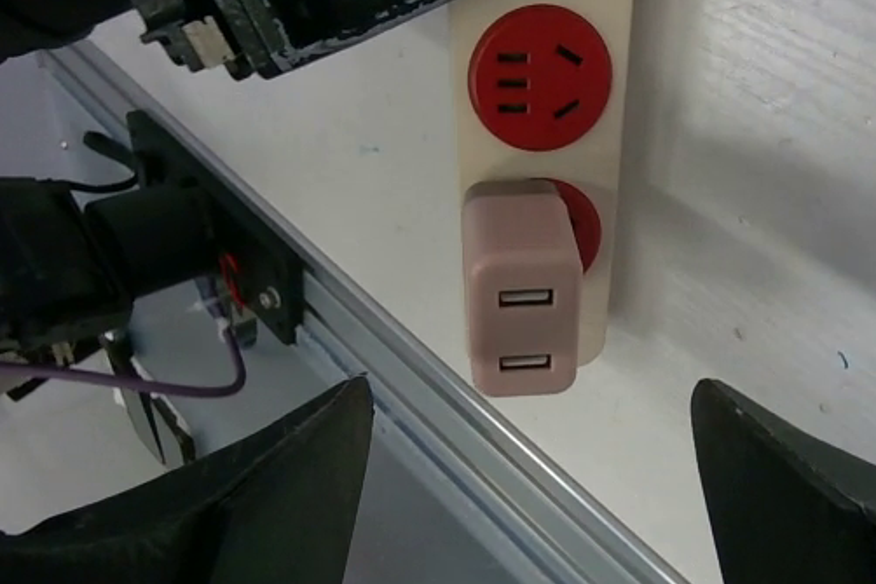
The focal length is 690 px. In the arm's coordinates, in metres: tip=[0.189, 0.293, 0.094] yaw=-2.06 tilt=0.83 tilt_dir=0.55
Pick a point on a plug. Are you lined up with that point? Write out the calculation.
Plug: at (520, 253)
Going straight down, the gripper lands at: (731, 274)
Offset right in the image: about -0.016 m
Offset up in the image: about 0.024 m
Image right, in the arm's axes = (cos(yaw), sin(yaw)) = (cos(-2.06), sin(-2.06)) = (-0.470, -0.883)
Image up, in the arm's axes = (-sin(yaw), cos(yaw)) = (0.883, -0.470)
Move = offset right * image right + offset up * image up = -0.016 * (-0.470, -0.883) + 0.024 * (0.883, -0.470) = (0.029, 0.003) m
New position = tip + move = (0.189, 0.293) + (0.029, 0.003) = (0.218, 0.296) m
Distance to move = sqrt(0.029^2 + 0.003^2) = 0.029 m
Lined up (within 0.02 m)? 0.029 >= 0.02, so no
